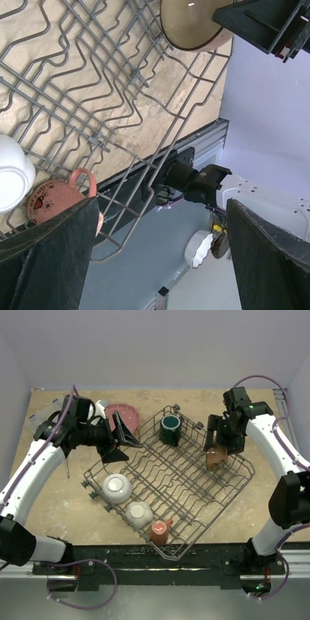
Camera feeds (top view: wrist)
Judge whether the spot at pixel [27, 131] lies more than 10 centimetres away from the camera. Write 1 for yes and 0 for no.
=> 1
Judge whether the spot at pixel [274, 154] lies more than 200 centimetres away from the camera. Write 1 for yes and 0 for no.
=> 0
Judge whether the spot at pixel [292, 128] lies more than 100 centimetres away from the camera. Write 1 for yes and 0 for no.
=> 0
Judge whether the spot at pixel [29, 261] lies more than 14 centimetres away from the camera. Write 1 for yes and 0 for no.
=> 0
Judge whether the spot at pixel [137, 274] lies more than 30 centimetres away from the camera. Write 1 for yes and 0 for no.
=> 1
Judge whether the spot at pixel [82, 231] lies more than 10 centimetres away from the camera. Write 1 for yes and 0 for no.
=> 1
